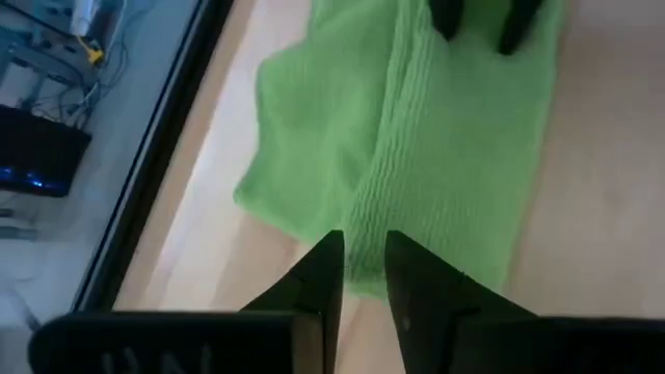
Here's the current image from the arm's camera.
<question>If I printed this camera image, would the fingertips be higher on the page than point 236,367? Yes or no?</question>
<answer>Yes</answer>
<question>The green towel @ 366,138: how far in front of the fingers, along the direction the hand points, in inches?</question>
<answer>2.9</answer>
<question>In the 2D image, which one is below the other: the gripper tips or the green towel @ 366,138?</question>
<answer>The gripper tips</answer>
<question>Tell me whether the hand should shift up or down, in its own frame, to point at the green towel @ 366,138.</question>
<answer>up</answer>
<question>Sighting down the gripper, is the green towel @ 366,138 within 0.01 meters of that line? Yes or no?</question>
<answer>No</answer>
